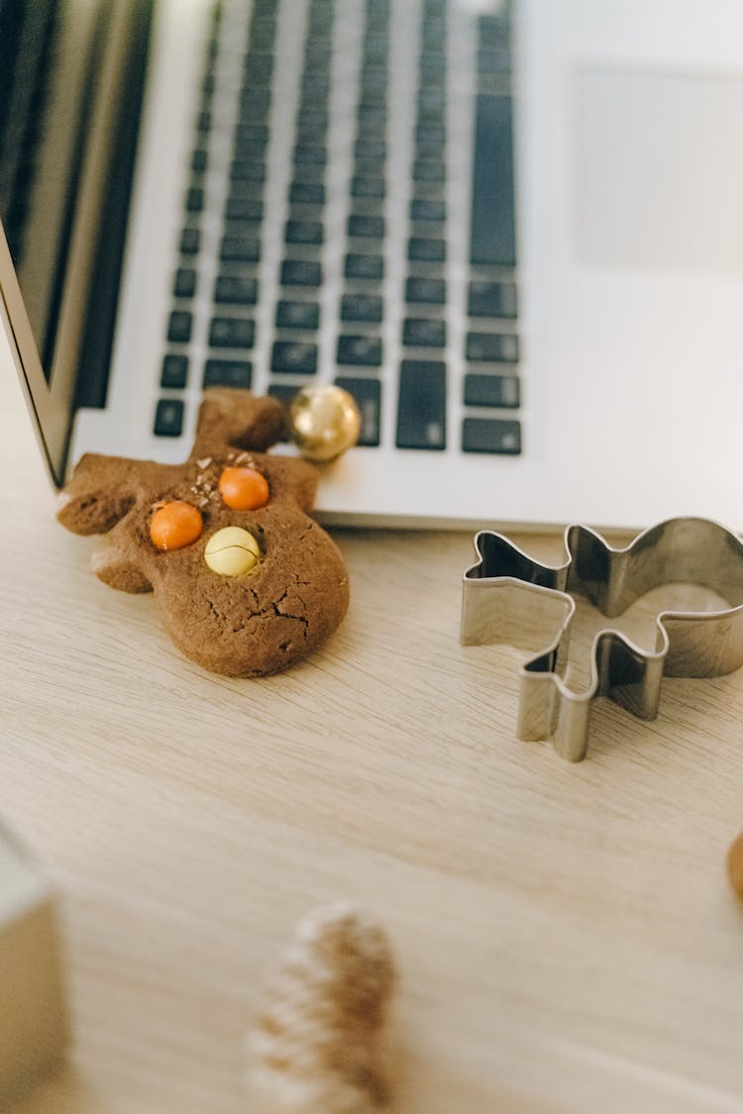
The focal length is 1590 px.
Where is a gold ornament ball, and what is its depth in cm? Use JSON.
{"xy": [324, 422], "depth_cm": 46.0}
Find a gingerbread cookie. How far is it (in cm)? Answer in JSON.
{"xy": [217, 540], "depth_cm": 43.1}
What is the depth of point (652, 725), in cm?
42.7
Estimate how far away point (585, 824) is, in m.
0.41
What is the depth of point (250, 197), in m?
0.53
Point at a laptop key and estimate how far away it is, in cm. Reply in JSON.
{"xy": [492, 185], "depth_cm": 53.1}
